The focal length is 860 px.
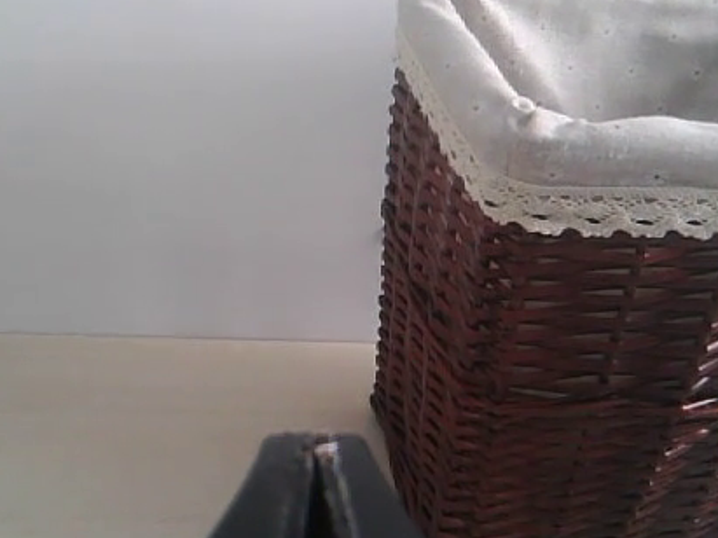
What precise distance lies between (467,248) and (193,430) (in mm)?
349

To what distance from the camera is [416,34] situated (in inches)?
19.47

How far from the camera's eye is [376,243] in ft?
2.52

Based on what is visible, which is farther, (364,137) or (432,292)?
(364,137)

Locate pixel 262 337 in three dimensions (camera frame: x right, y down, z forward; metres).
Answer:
(-0.091, 0.066, 0.812)

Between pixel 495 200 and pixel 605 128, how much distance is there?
5.6cm

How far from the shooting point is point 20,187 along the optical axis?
70.1 cm

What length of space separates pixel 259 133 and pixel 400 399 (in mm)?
242

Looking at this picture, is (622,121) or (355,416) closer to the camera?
(622,121)

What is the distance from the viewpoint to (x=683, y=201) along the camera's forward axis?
39.4 centimetres

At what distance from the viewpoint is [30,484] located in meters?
0.63

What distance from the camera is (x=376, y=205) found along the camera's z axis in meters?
0.74

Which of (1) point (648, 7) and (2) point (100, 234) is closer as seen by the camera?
(1) point (648, 7)

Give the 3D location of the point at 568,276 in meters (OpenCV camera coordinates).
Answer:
(0.100, 0.004, 0.417)

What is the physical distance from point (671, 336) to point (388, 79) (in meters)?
0.33

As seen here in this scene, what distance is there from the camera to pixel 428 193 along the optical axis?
1.656ft

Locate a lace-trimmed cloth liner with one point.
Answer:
[629,63]

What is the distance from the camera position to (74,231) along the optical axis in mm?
728
